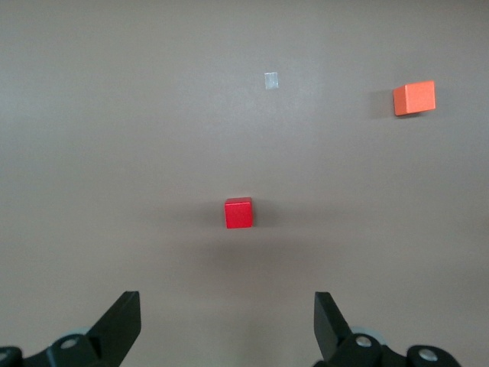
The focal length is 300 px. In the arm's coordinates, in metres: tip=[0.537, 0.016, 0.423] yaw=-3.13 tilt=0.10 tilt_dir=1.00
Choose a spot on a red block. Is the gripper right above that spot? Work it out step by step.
Red block: at (238, 209)
Going straight down, the gripper lands at: (253, 181)
Error right in the image ≈ -0.027 m
Error up in the image ≈ -0.045 m
Image right, in the arm's axes = (cos(yaw), sin(yaw)) = (cos(-3.13), sin(-3.13)) = (-1.000, -0.012)
Image up, in the arm's axes = (-sin(yaw), cos(yaw)) = (0.012, -1.000)
Move = error right × image right + error up × image up = -0.027 × (-1.000, -0.012) + (-0.045) × (0.012, -1.000) = (0.026, 0.045) m
Target = tip + move = (0.537, 0.016) + (0.026, 0.045) = (0.563, 0.061) m
Distance to move = √(0.026² + 0.045²) = 0.052 m
Lined up (within 0.02 m)? 0.052 ≥ 0.02, so no
